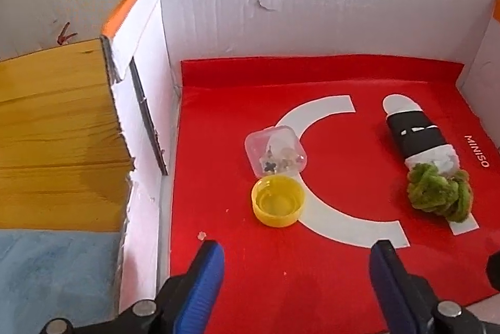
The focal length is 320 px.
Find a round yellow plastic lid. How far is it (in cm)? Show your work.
Position in the image: (276, 195)
Endpoints: (251, 201), (304, 201)
Size in pixels = 304 − 251 = 53 px
Actual size ≈ 3.0 cm
Distance = focal length × actual size / size in pixels = 320 × 3.0 / 53 = 18.1 cm
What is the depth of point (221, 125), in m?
0.224
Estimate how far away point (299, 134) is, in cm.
22.5
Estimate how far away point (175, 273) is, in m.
0.152
